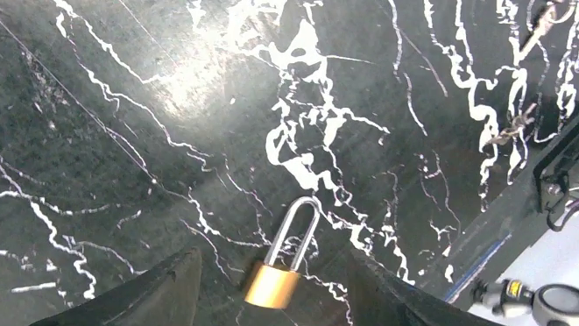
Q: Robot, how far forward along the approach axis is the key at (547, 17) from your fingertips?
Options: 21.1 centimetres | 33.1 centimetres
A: 21.1 centimetres
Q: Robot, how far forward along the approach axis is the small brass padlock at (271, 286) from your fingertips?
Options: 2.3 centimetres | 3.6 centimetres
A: 3.6 centimetres
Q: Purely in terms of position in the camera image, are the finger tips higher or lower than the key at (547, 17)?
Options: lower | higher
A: lower
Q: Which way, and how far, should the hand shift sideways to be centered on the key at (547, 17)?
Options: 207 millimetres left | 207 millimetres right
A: 207 millimetres right
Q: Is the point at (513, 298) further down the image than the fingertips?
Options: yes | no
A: yes
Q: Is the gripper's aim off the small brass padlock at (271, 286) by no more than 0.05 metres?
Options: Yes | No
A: No
